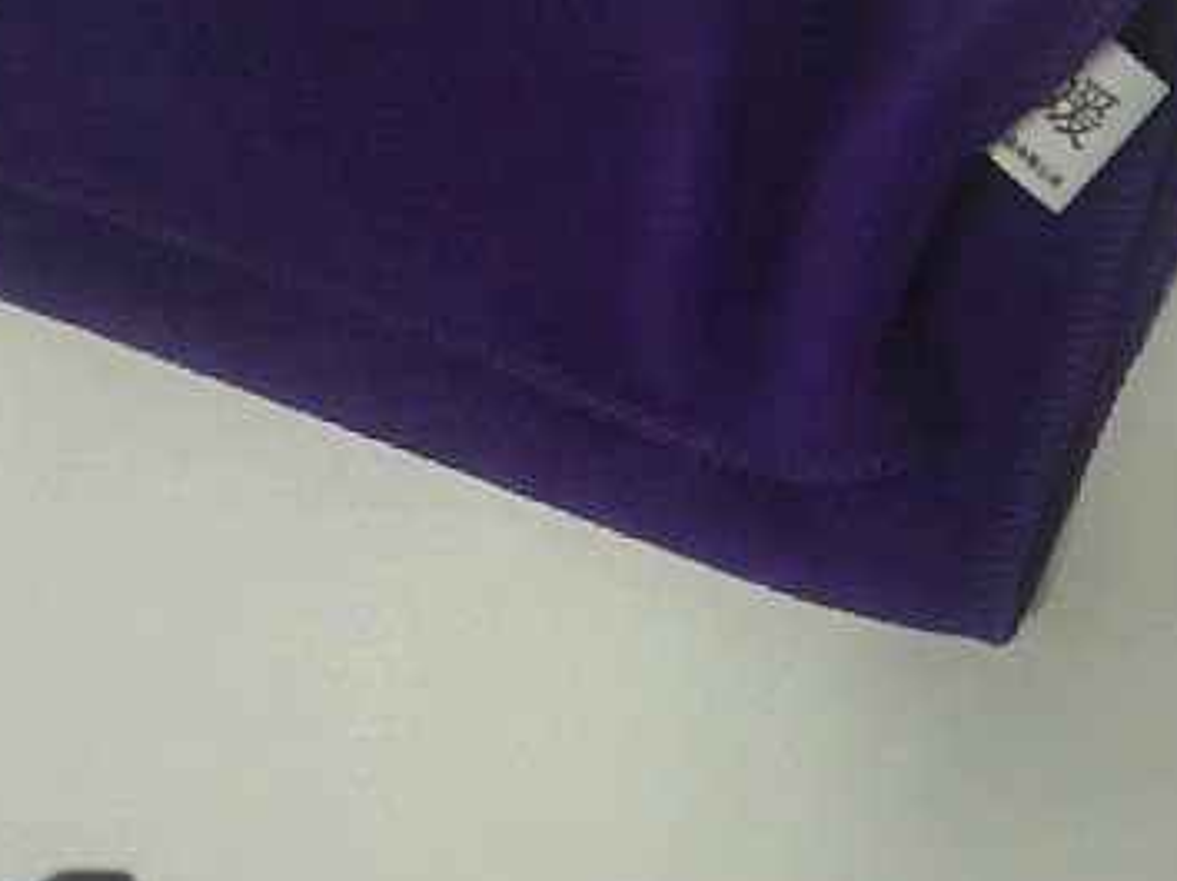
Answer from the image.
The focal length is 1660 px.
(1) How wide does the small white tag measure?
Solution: approximately 0.6 in
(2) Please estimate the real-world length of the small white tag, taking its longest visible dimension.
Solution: approximately 1.0 in
